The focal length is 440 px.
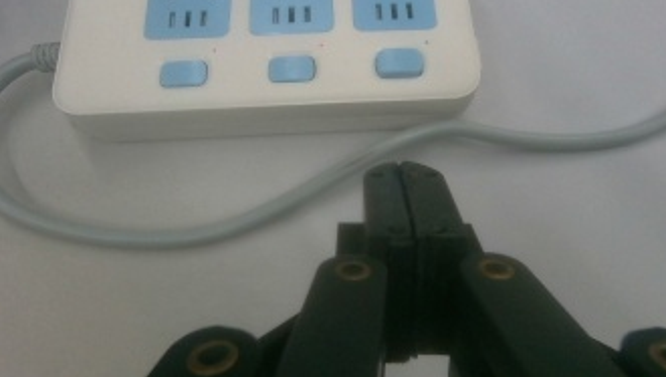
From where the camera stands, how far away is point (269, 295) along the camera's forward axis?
0.581ft

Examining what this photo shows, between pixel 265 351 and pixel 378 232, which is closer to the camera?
pixel 265 351

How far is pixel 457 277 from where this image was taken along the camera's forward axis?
7.5 centimetres

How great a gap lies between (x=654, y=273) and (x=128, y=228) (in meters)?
0.218

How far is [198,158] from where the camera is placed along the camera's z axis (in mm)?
193

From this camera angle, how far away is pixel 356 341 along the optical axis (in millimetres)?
59

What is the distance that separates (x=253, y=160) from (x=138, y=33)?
0.223 ft

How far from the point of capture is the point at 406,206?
94mm

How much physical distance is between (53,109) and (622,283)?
0.838ft

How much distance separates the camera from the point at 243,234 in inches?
7.22

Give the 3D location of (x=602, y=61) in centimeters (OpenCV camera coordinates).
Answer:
(12.9, -6.1, 19.9)

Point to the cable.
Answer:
(267, 210)

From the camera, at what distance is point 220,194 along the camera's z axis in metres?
0.189

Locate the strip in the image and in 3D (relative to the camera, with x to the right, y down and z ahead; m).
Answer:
(267, 39), at (-0.026, -0.060, 0.175)

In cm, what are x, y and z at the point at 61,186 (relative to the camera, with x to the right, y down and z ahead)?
(-11.4, -0.1, 19.2)

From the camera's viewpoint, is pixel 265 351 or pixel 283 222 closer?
pixel 265 351

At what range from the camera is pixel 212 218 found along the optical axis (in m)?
0.186

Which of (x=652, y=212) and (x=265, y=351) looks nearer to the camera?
(x=265, y=351)

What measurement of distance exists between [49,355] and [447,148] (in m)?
0.177
